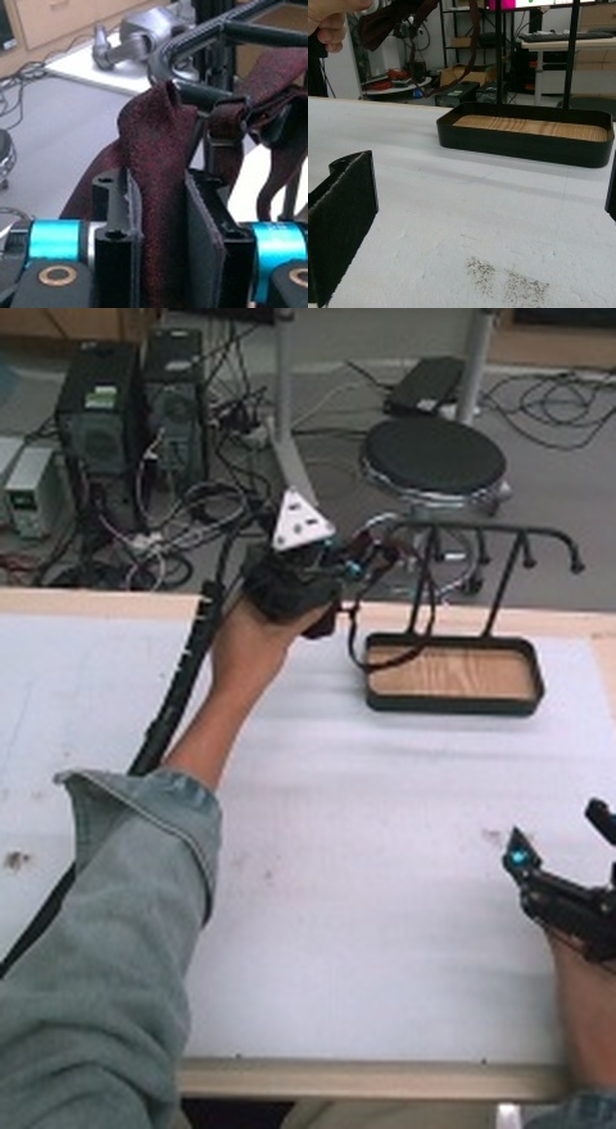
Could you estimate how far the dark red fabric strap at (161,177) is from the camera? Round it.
0.1 m.
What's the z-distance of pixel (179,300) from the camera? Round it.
0.1 m.
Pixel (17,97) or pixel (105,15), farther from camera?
Pixel (105,15).
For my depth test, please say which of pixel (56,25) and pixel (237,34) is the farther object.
Pixel (56,25).
